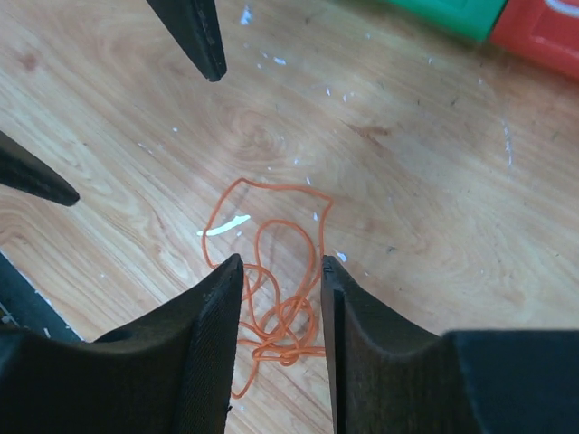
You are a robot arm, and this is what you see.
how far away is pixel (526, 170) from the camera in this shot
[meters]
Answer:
0.192 m
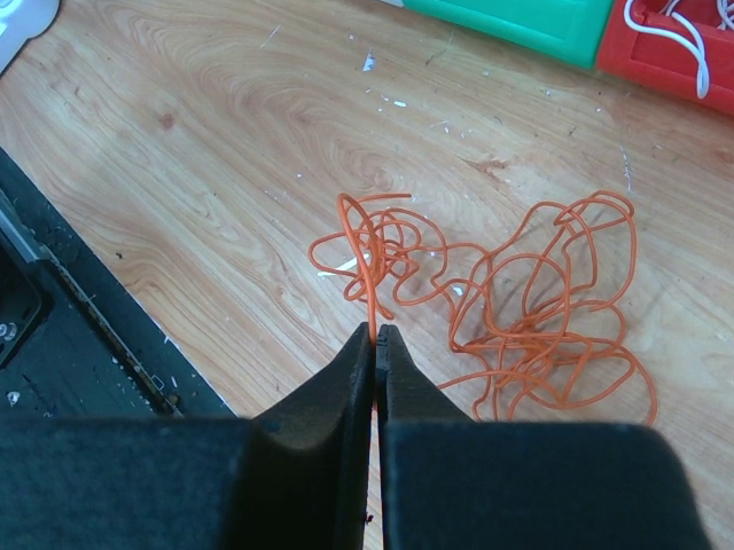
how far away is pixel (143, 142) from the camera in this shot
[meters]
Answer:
0.399 m
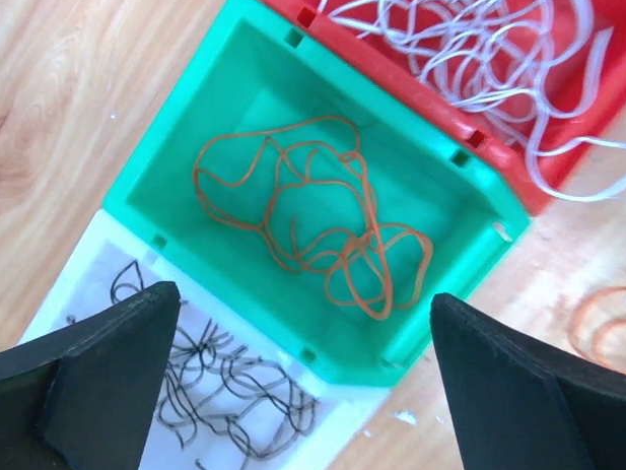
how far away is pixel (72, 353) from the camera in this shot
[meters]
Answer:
0.083 m
